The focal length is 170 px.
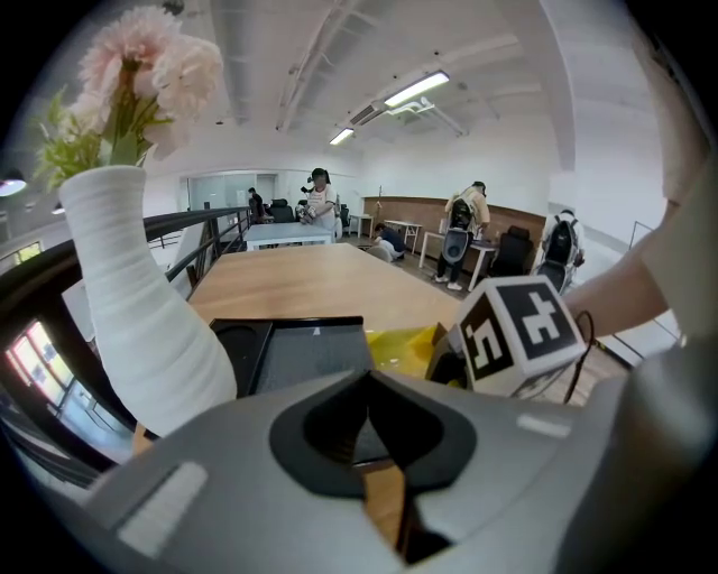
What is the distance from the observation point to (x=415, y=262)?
3.437 meters

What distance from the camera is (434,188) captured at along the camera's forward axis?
3.176 m

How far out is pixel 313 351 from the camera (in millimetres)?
224

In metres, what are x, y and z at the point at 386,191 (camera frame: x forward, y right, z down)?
(4.340, 0.654, -2.685)

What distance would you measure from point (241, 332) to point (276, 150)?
584.5 cm

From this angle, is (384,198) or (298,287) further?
(384,198)

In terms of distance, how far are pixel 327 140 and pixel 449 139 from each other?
357.4 centimetres

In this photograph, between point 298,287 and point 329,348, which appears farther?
point 298,287

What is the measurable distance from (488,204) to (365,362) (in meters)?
3.441

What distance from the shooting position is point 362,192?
5.206 meters

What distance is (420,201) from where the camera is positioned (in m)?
3.605

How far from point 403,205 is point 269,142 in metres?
4.221

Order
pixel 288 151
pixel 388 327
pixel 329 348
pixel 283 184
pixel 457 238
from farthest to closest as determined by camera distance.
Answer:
pixel 283 184 > pixel 288 151 > pixel 457 238 > pixel 388 327 > pixel 329 348

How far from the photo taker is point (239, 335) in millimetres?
200

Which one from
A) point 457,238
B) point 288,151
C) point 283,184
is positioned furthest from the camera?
point 283,184

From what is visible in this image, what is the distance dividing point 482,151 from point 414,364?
3.720 meters

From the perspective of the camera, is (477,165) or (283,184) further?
(283,184)

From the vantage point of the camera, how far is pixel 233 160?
3.399m

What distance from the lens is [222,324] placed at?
209 mm

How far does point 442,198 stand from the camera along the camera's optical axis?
3104mm

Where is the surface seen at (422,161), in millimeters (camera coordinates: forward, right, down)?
(3189, 1334, -2820)

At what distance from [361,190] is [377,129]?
2026mm

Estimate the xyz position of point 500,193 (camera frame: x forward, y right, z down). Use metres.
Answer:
(2.138, 2.291, -1.560)
